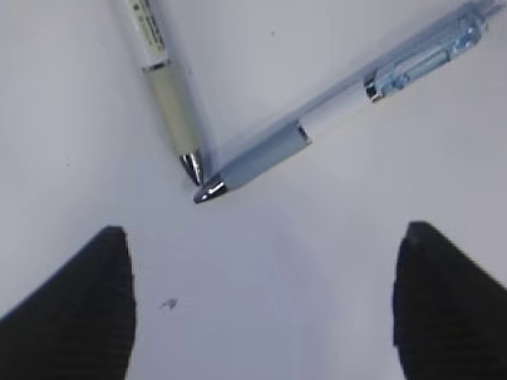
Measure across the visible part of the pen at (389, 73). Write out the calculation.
Actual span ~ 14.8 cm
Endpoints: (195, 196), (503, 3)
Apparent span = sqrt((503 - 195)**2 + (196 - 3)**2) = 363 px
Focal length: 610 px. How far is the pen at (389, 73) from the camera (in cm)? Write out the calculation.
Distance = focal length * actual span / apparent span = 610 * 14.8 / 363 = 24.9 cm
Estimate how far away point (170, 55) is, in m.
0.25
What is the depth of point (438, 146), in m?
0.26
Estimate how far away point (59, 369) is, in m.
0.08
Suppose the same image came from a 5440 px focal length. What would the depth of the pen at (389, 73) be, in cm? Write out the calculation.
Distance = focal length * actual span / apparent span = 5440 * 14.8 / 363 = 221.8 cm
